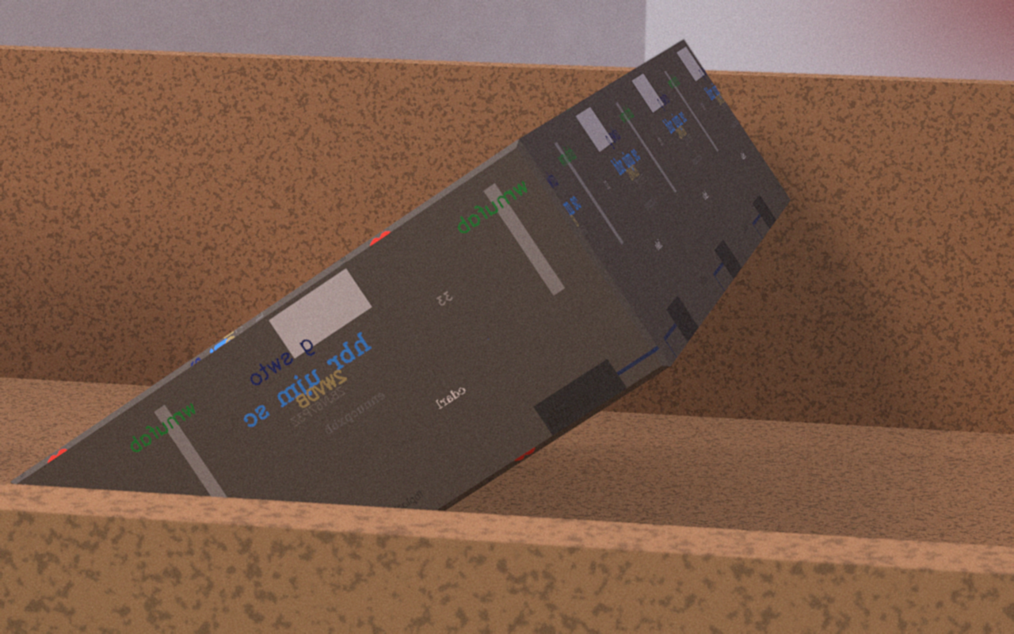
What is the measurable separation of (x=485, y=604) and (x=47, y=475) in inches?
8.04

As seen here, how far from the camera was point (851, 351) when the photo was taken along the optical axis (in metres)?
0.620

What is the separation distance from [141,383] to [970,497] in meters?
0.190

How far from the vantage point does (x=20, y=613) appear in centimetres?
24.0

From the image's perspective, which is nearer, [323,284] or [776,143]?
[323,284]

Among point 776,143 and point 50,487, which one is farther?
point 776,143

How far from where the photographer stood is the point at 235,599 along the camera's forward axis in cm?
23.6

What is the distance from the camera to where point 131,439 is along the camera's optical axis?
423mm

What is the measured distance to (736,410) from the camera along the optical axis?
62.6cm

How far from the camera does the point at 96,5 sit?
4.495m

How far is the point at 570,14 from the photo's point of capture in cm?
544.4

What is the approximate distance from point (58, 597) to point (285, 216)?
1.317 feet

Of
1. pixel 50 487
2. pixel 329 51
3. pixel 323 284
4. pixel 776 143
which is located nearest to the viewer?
pixel 50 487

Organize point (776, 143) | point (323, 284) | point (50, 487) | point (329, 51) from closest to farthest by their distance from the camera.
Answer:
1. point (50, 487)
2. point (323, 284)
3. point (776, 143)
4. point (329, 51)

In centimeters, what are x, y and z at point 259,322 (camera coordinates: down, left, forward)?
(0.1, 3.4, 41.6)

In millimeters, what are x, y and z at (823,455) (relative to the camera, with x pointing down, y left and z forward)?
(27, -63, 594)

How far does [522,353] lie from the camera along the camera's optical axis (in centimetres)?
41.0

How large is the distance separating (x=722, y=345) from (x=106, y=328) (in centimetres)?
13.4

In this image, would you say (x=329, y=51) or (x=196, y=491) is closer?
(x=196, y=491)

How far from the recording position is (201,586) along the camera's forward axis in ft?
0.775

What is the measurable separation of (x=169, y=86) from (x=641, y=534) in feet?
1.369

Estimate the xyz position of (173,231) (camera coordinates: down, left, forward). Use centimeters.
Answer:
(-1.8, 7.2, 64.3)

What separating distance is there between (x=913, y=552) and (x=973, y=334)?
1.280 ft
